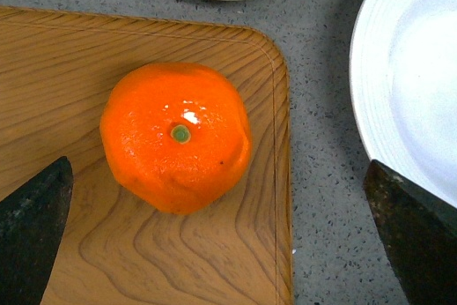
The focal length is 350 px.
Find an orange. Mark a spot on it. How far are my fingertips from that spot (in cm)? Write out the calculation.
Where the fingertips would meet: at (218, 171), depth ≈ 10.2 cm
Orange: at (175, 130), depth ≈ 14.6 cm
Forward = object depth − fingertip depth = 14.6 − 10.2 = 4.4 cm
Right of the fingertips ≈ -1.3 cm
Down from the fingertips ≈ -0.9 cm
Total distance = √(forward² + right² + down²) = √(4.4² + (-1.3)² + (-0.9)²) = 4.7 cm
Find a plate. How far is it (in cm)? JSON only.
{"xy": [408, 47], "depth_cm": 24.9}
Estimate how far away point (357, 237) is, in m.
0.227
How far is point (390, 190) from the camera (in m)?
0.090
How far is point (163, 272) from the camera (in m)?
0.195
